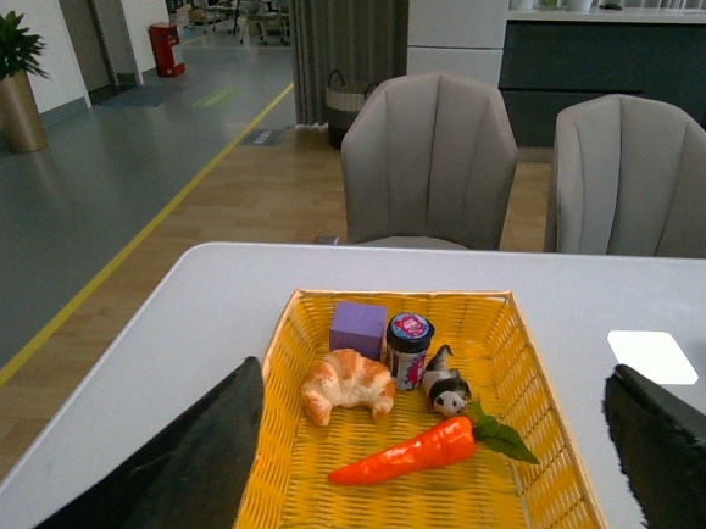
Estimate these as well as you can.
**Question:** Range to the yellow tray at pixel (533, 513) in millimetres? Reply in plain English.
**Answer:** About 419mm from the camera.

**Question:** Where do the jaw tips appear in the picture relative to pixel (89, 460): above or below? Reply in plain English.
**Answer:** The jaw tips appear above pixel (89, 460) in the picture.

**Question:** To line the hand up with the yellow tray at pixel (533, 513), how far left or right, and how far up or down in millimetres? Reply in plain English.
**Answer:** It needs 120mm right and 319mm down.

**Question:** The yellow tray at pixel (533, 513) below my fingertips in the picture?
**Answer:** Yes.

